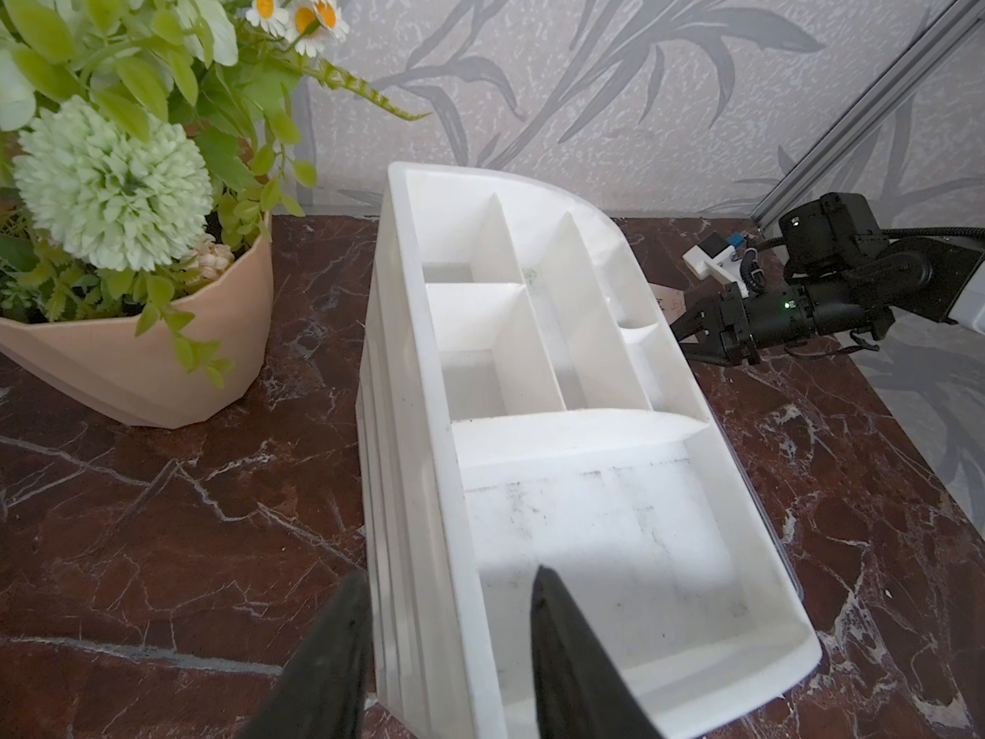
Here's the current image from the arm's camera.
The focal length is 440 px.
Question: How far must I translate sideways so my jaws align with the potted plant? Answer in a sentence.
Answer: Compared with the fingertips, the potted plant sits off to the side by 13.7 centimeters to the left.

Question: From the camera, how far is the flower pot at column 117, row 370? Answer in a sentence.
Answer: Seen from the camera, the flower pot lies at a depth of 27.1 centimeters.

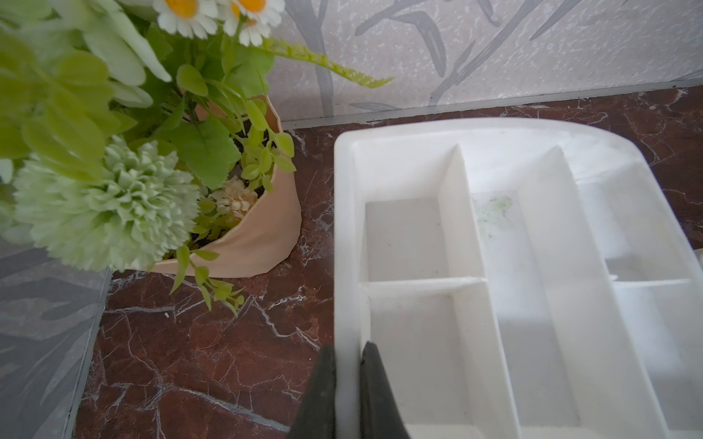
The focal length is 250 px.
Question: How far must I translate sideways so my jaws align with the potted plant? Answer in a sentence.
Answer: Compared with the fingertips, the potted plant sits off to the side by 9.0 centimeters to the left.

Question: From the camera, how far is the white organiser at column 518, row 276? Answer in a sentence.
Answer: Seen from the camera, the white organiser lies at a depth of 16.0 centimeters.

